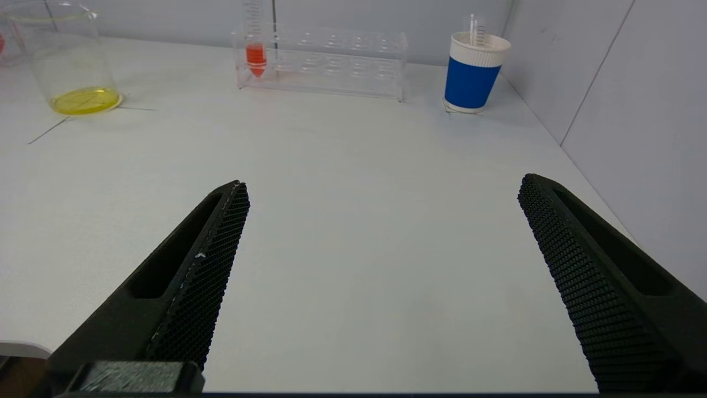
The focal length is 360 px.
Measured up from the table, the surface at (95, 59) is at 56 mm.
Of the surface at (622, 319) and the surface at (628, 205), the surface at (628, 205) is lower.
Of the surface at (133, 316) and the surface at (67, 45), the surface at (133, 316) is higher.
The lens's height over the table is 212 mm.
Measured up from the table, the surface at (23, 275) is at 0 mm.
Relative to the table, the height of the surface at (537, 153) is 0 mm.
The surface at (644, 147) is 67 mm above the table.
